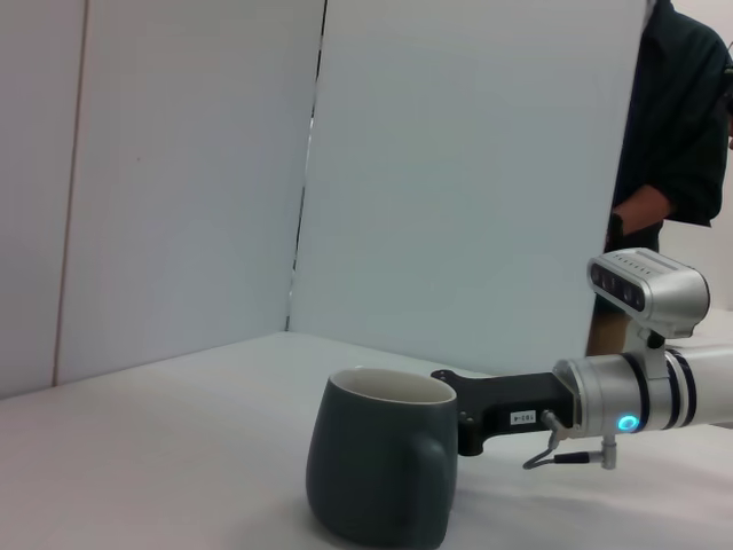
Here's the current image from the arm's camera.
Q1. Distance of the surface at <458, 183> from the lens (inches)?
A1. 35.1 in.

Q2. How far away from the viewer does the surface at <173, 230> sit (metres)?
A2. 0.724 m.

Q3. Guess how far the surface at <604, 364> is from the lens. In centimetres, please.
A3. 49.1 cm.

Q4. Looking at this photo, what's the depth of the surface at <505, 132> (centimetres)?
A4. 86.4 cm.

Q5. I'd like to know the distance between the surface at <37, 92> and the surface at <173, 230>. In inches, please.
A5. 8.2 in.

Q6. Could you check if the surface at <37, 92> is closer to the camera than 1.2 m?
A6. Yes.

